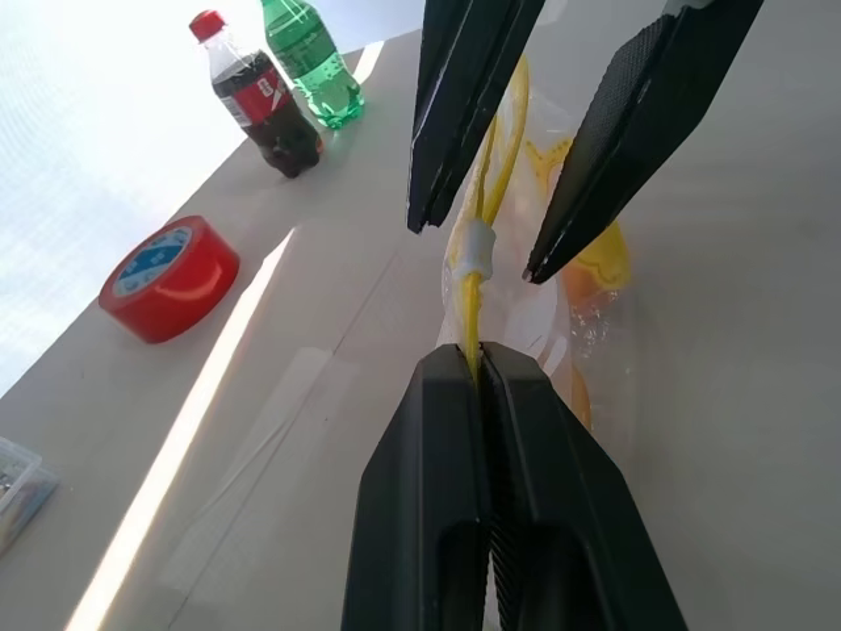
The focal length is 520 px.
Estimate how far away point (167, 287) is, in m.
0.42
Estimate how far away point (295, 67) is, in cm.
51.8
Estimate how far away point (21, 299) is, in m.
0.68
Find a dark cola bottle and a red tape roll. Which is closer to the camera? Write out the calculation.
Dark cola bottle: at (259, 96), depth ≈ 46.9 cm
Red tape roll: at (168, 276), depth ≈ 41.8 cm
Compare the depths: 41.8 < 46.9
Answer: red tape roll
